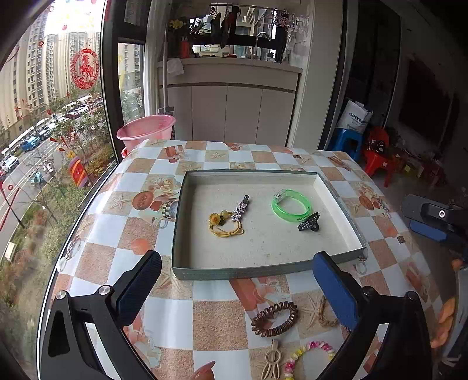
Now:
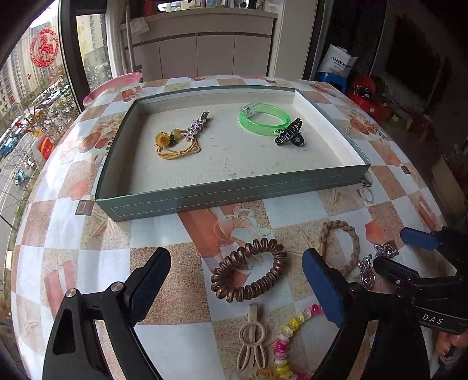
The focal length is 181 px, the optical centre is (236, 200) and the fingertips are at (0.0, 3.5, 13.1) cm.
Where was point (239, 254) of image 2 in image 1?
[270, 310]
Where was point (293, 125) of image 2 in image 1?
[312, 217]
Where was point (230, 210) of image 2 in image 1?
[264, 280]
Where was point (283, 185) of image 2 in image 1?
[300, 265]
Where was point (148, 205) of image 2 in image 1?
[209, 275]
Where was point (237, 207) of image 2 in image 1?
[269, 279]
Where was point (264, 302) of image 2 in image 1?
[282, 338]
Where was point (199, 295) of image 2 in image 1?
[242, 333]
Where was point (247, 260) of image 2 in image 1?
[274, 313]
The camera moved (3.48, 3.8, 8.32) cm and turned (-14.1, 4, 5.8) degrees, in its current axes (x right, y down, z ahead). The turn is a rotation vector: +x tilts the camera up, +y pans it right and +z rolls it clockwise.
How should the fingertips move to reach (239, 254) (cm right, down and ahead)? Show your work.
Same point in image 1: (270, 310)
Lens distortion: too large to triangulate
Estimated depth: about 12.6 cm
Right of the camera = (x - centre x) * depth / focal length = (239 - 236) * 12.6 / 181 = 0.2 cm
Down from the camera = (y - centre y) * depth / focal length = (254 - 200) * 12.6 / 181 = 3.8 cm
From the fingertips = (right, down, depth) - fingertips = (0.2, 3.8, 12.6) - (0.0, 3.5, 13.1) = (0.2, 0.3, -0.5) cm
Between the fingers? yes
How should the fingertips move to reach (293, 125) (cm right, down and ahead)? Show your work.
Same point in image 1: (312, 217)
Lens distortion: too large to triangulate
Estimated depth: about 20.0 cm
Right of the camera: about 7.0 cm
Down from the camera: about -9.1 cm
From the fingertips = (right, down, depth) - fingertips = (7.0, -9.1, 20.0) - (0.0, 3.5, 13.1) = (7.0, -12.6, 6.9) cm
Between the fingers? no
